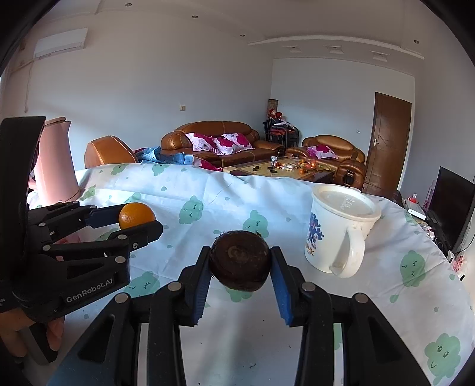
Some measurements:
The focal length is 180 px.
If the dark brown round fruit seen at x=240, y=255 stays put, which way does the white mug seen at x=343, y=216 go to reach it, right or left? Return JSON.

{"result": "left"}

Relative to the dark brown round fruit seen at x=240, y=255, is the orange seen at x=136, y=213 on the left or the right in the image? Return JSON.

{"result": "left"}

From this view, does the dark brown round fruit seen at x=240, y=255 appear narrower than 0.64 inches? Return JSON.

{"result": false}

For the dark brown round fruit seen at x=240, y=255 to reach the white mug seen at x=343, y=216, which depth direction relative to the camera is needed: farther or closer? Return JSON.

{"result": "farther"}

